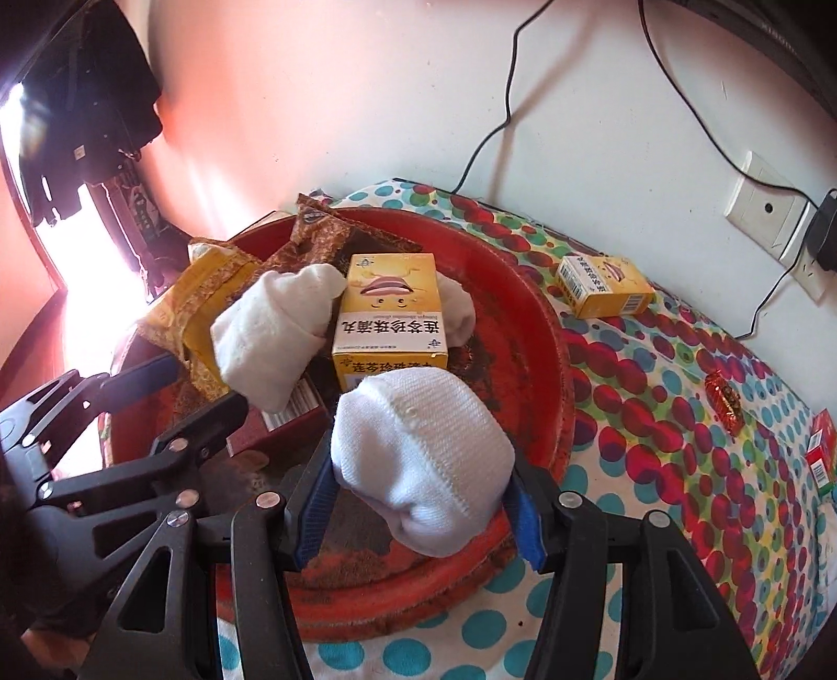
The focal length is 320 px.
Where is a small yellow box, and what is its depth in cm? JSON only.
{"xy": [391, 327], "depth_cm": 14.9}
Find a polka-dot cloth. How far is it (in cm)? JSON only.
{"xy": [649, 444], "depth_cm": 18.2}
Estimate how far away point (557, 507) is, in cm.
7.1
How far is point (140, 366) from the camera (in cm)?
12.3
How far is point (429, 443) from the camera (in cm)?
8.4
